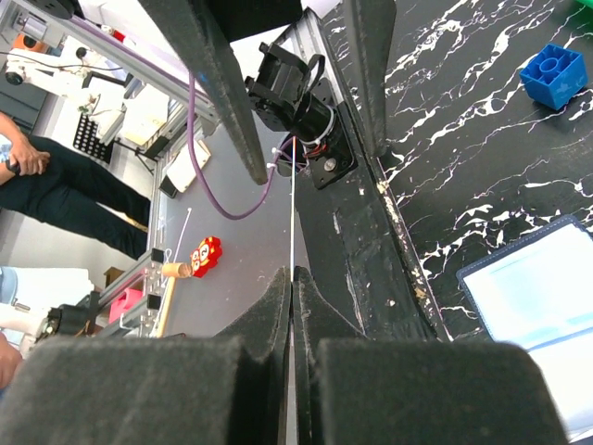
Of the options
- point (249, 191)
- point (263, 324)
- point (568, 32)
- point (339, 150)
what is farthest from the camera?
point (249, 191)

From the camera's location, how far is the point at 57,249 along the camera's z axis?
7.204 feet

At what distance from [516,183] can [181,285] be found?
1.903 ft

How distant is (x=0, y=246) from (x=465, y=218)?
2.462 meters

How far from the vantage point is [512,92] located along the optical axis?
364mm

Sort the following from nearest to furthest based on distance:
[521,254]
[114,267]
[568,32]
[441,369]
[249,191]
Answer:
[441,369] → [521,254] → [568,32] → [249,191] → [114,267]

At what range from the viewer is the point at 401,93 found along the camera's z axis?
467mm

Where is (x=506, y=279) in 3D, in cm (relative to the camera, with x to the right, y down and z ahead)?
(17.5, 4.4, 30.1)

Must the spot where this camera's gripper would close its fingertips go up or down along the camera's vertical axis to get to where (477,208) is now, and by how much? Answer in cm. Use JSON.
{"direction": "up", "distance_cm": 3.7}

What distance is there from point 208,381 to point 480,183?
0.379 meters

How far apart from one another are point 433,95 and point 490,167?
0.128 m

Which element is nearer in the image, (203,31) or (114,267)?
(203,31)

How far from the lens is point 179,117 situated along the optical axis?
96.2 centimetres

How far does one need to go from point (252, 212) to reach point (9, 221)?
215.8cm

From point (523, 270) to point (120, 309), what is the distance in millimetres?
811

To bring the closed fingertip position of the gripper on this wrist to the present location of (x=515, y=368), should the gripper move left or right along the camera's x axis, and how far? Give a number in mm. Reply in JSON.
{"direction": "right", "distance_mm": 21}

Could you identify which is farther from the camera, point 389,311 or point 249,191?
point 249,191

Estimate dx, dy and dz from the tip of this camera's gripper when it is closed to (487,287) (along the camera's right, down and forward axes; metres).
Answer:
(0.165, 0.033, 0.160)

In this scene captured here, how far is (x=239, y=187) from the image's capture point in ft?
2.187

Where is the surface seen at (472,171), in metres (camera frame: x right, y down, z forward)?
(0.177, -0.055, 0.365)

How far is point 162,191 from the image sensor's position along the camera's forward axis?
0.865 m

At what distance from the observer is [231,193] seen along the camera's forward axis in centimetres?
68.2

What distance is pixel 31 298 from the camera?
58.96 inches

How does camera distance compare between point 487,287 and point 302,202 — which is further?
point 302,202

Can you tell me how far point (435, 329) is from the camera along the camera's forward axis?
33.9 centimetres

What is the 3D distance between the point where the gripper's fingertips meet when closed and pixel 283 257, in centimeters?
37.1

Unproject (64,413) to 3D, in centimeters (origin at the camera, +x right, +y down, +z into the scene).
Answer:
(-1.9, 1.5, 3.0)
